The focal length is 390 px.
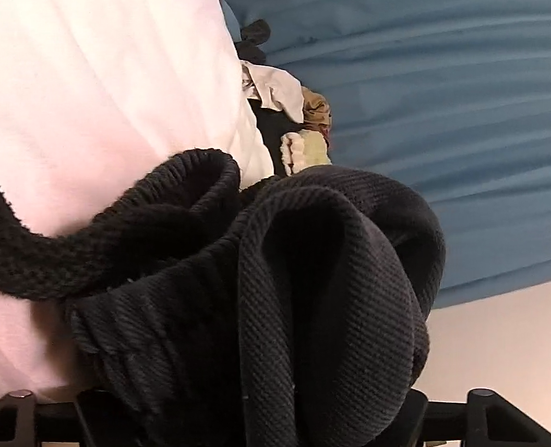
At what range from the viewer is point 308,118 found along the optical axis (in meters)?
1.213

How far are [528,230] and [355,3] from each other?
1.265 metres

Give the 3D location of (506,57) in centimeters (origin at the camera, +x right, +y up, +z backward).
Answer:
(86.3, 65.3, -118.9)

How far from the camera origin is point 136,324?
0.086m

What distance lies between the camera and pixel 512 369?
1.461 metres

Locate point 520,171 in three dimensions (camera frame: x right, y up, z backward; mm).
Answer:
(1048, 256, -1437)

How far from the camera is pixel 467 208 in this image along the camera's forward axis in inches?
61.38

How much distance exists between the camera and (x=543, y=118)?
4.249 feet

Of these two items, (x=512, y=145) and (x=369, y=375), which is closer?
(x=369, y=375)

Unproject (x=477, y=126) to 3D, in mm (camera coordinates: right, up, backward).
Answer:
(784, 398, -1358)

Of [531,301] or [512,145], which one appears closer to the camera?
[512,145]

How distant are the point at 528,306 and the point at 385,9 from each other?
5.130 feet

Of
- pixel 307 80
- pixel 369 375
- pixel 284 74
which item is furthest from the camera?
pixel 307 80

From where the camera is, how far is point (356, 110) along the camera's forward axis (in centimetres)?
137.3

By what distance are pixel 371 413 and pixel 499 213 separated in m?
1.783

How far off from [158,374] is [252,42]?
1280mm

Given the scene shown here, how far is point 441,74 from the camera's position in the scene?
126.6 centimetres

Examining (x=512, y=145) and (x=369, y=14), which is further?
(x=512, y=145)

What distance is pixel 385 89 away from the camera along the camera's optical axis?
1.322 metres

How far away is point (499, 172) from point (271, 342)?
1687mm

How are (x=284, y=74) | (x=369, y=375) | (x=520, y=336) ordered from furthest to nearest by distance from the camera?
(x=520, y=336), (x=284, y=74), (x=369, y=375)

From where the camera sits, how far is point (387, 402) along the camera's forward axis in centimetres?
7.1

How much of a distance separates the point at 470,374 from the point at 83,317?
6.040 ft
